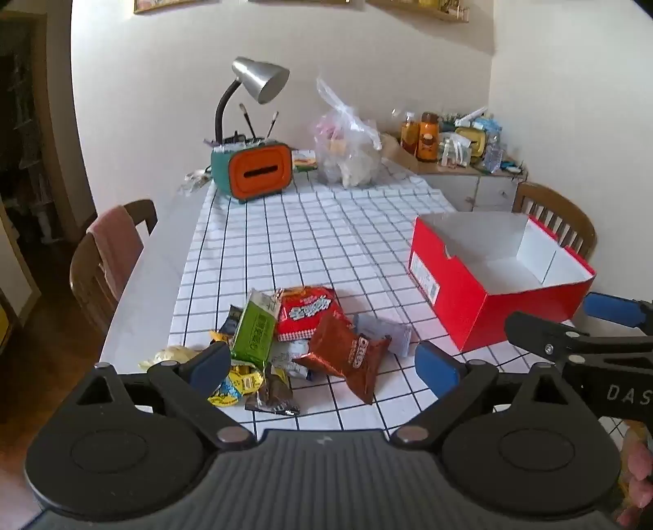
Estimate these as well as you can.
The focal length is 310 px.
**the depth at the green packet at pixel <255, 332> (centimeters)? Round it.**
36 centimeters.

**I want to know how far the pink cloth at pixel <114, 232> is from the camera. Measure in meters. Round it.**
0.68 meters.

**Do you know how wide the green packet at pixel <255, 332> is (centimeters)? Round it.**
5 centimeters.

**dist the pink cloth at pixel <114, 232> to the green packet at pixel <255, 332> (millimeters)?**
605 millimeters.

